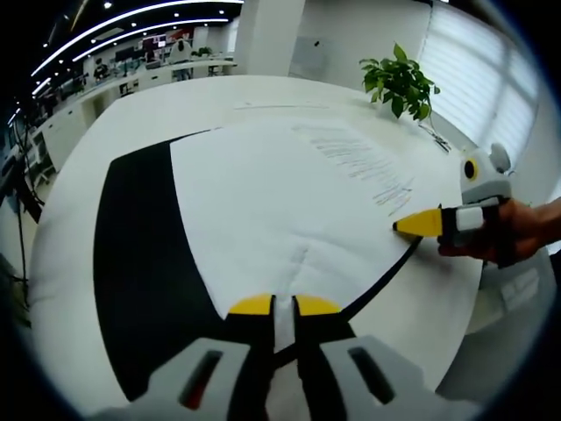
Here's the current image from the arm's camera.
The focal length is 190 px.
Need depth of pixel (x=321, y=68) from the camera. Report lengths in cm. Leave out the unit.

240.1

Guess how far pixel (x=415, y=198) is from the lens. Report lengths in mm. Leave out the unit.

229

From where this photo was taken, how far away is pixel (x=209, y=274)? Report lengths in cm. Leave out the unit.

12.6

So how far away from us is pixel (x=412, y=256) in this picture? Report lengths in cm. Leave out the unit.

16.9

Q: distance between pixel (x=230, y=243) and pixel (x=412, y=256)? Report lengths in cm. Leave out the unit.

19.5

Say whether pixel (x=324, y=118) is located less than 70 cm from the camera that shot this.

Yes.

